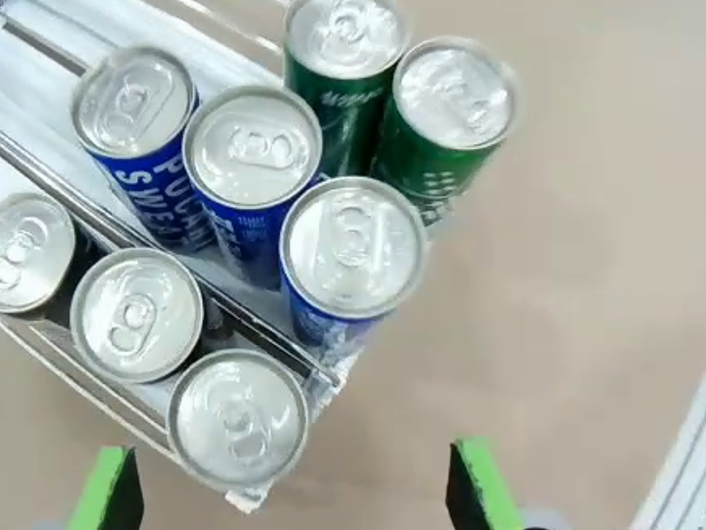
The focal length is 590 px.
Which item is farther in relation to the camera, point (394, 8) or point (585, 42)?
point (585, 42)

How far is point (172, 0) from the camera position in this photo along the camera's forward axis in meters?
0.382

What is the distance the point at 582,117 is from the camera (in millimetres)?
396

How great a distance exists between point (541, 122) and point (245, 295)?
236mm

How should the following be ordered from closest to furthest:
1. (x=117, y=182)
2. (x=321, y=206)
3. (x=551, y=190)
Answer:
(x=321, y=206)
(x=117, y=182)
(x=551, y=190)

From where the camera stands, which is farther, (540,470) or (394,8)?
(540,470)

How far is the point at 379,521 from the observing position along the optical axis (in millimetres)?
317

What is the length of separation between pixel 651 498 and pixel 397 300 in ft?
1.402

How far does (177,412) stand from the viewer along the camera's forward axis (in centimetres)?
20.2

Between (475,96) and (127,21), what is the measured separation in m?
0.275

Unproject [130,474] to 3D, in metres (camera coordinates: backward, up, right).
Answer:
(-0.131, -0.052, -0.054)

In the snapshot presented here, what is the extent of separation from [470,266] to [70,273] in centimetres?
23.6

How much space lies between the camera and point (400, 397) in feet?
1.100

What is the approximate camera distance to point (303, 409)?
0.207 meters

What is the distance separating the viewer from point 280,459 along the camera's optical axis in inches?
8.03

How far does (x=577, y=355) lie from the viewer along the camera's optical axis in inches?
13.90

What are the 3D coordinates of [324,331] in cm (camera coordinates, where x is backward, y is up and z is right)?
(-23.4, -2.7, -1.1)

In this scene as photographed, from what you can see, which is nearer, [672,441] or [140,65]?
[140,65]

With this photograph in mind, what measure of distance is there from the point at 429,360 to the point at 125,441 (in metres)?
0.186

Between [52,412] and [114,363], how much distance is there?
0.148 m

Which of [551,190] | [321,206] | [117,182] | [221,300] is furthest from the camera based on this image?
[551,190]

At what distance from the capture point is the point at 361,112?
0.246 meters

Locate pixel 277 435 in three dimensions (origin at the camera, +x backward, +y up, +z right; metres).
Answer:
(-0.205, -0.062, -0.027)
